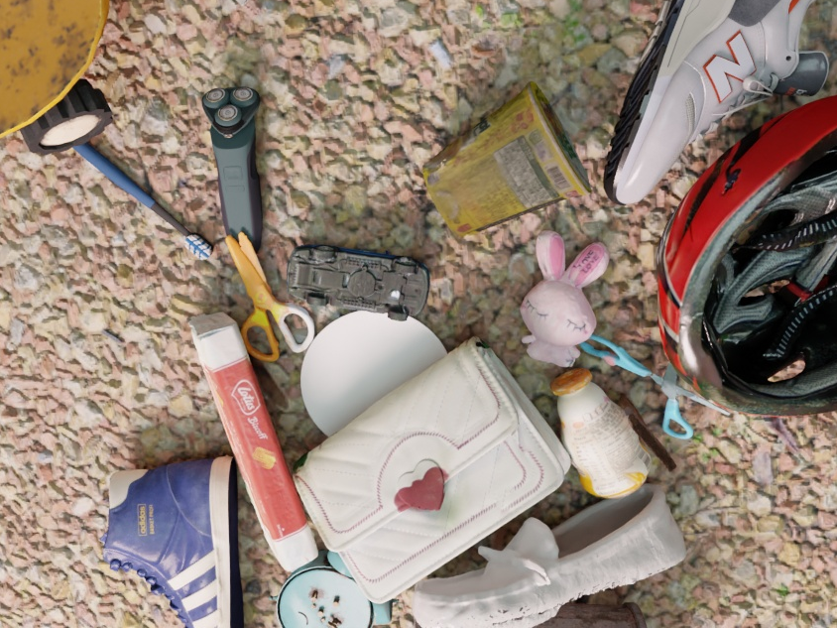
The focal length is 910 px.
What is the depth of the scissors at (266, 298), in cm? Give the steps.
Edges: (239, 232), (278, 358)
Real span parallel to the image plane ~ 11.3 cm
Span in pixels = sqrt((278 - 239)**2 + (358 - 232)**2) = 132 px
Depth = focal length * real span / span in pixels = 910 * 11.3 / 132 = 77.9 cm
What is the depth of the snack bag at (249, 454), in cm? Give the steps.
Edges: (208, 314), (299, 567)
Real span parallel to the image plane ~ 23.3 cm
Span in pixels = sqrt((299 - 208)**2 + (567 - 314)**2) = 269 px
Depth = focal length * real span / span in pixels = 910 * 23.3 / 269 = 78.8 cm
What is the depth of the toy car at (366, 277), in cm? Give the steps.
Edges: (287, 270), (429, 292)
Real span parallel to the image plane ~ 12.1 cm
Span in pixels = sqrt((429 - 287)**2 + (292 - 270)**2) = 144 px
Depth = focal length * real span / span in pixels = 910 * 12.1 / 144 = 76.5 cm
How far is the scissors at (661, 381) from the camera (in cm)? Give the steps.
Edges: (579, 344), (693, 436)
Real span parallel to the image plane ~ 12.2 cm
Span in pixels = sqrt((693 - 579)**2 + (436 - 344)**2) = 146 px
Depth = focal length * real span / span in pixels = 910 * 12.2 / 146 = 76.0 cm
